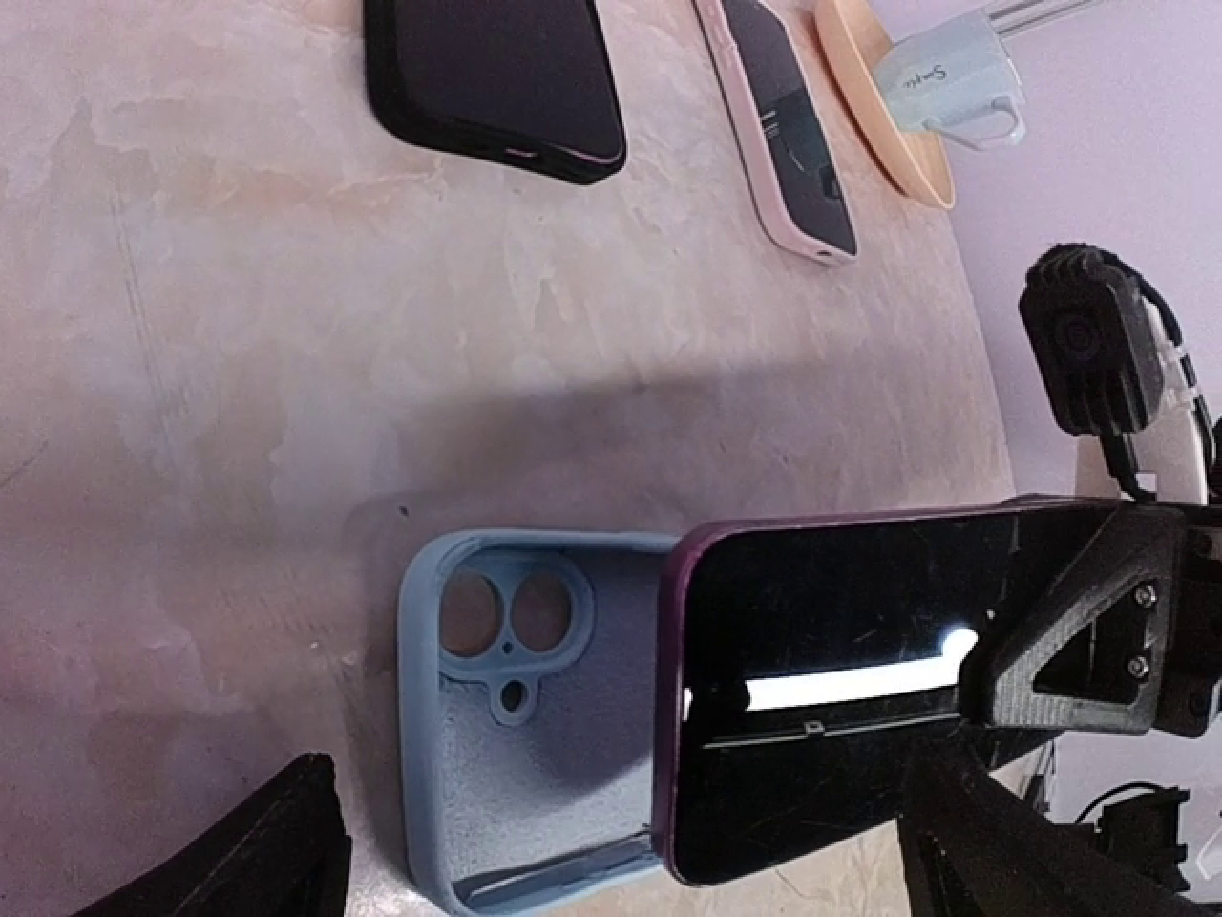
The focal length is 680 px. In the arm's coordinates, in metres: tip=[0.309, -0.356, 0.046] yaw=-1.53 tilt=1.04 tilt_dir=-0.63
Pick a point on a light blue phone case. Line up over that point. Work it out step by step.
Light blue phone case: pixel (501, 736)
Where the gripper would land: (482, 765)
Error right in the image ≈ 0.004 m
Error up in the image ≈ 0.006 m
Image right, in the arm's axes = (cos(yaw), sin(yaw)) = (cos(-1.53), sin(-1.53)) = (0.041, -0.999)
Image up, in the arm's axes = (-sin(yaw), cos(yaw)) = (0.999, 0.041)
Move = error right * image right + error up * image up = 0.004 * (0.041, -0.999) + 0.006 * (0.999, 0.041) = (0.006, -0.004) m
New position = tip + move = (0.309, -0.356) + (0.006, -0.004) = (0.315, -0.360) m
Distance to move = sqrt(0.006^2 + (-0.004)^2) = 0.007 m
Lined up before the move (within 0.02 m)? 0.007 < 0.02, so yes
